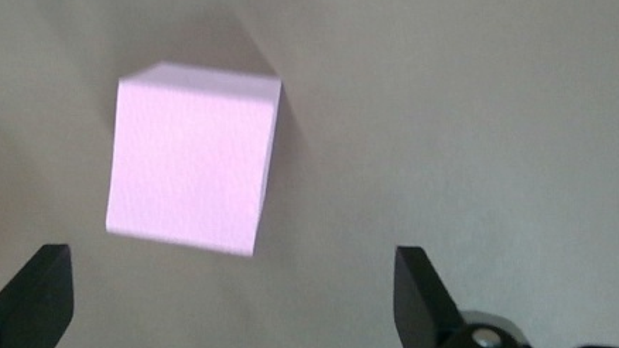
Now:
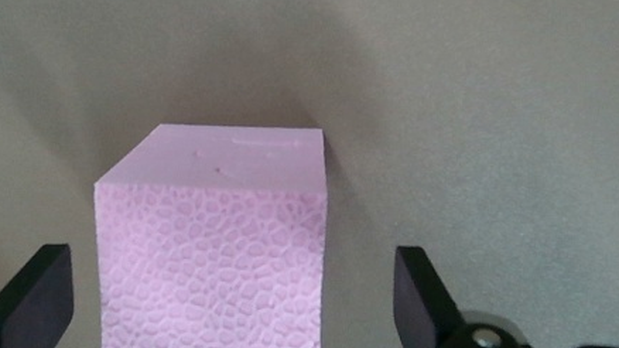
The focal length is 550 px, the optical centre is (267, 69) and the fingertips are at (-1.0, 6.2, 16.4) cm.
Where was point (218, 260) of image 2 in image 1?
[196, 144]
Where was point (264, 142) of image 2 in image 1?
[237, 81]
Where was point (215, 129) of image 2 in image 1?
[202, 70]
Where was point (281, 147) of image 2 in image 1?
[249, 85]
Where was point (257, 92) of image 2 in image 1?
[237, 47]
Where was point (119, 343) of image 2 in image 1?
[121, 196]
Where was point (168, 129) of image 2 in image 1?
[168, 66]
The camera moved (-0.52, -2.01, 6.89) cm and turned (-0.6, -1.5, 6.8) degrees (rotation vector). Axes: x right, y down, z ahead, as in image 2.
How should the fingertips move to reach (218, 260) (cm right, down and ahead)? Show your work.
Match in image 1: (196, 144)
Lens distortion: small
With the camera's turn undone = (196, 144) rotated by (0.6, 1.5, -6.8) degrees = (220, 145)
Disparity in y = 145 - 260 = -115 px
Pixels from centre = 145 - 69 = 76 px
Depth = (focal length · move down - pixels from centre · move ahead) / disparity = (550 · (-2.01) - 76 · 6.89) / (-115) = (-1105.5 - 523.64) / (-115) = -1629.14 / (-115) = 14.2 cm
Right of the camera = (x - centre x) · depth / focal length = (218 - 267) · 14.2 / 550 = -1.3 cm
Down from the camera = (y - centre y) · depth / focal length = (260 - 69) · 14.2 / 550 = 4.9 cm
From the fingertips = (right, down, depth) - fingertips = (-1.3, 4.9, 14.2) - (-1.0, 6.2, 16.4) = (-0.3, -1.3, -2.2) cm
Between the fingers? maybe
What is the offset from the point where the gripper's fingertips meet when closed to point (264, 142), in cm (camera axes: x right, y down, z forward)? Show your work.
Match in image 1: (237, 81)
Lens distortion: small
With the camera's turn undone = (237, 81) rotated by (0.6, 1.5, -6.8) degrees = (253, 78)
Disparity in y = 78 - 142 = -64 px
Pixels from centre = 78 - 69 = 9 px
Depth = (focal length · move down - pixels from centre · move ahead) / disparity = (550 · (-2.01) - 9 · 6.89) / (-64) = (-1105.5 - 62.01) / (-64) = -1167.51 / (-64) = 18.2 cm
Right of the camera = (x - centre x) · depth / focal length = (264 - 267) · 18.2 / 550 = -0.1 cm
Down from the camera = (y - centre y) · depth / focal length = (142 - 69) · 18.2 / 550 = 2.4 cm
From the fingertips = (right, down, depth) - fingertips = (-0.1, 2.4, 18.2) - (-1.0, 6.2, 16.4) = (0.9, -3.8, 1.8) cm
Between the fingers? no
